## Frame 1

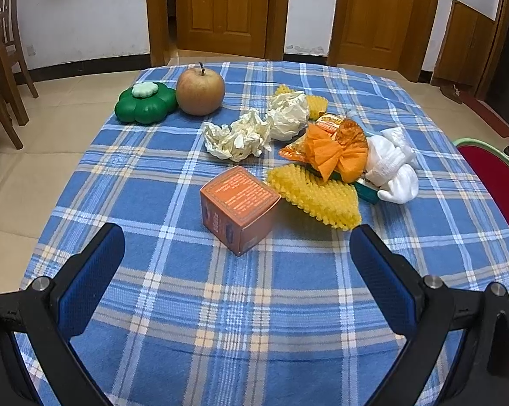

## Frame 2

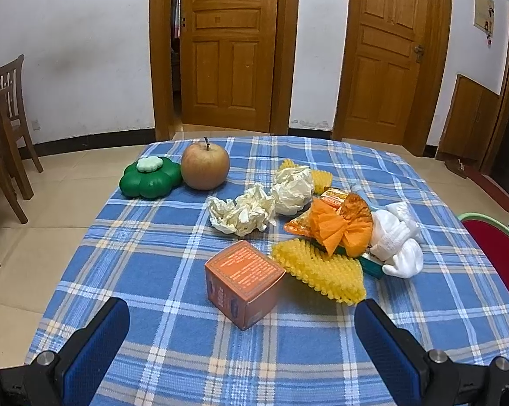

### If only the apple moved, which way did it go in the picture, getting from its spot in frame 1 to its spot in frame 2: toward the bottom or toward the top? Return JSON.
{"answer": "toward the bottom"}

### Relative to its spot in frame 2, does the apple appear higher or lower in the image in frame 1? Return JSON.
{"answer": "higher"}

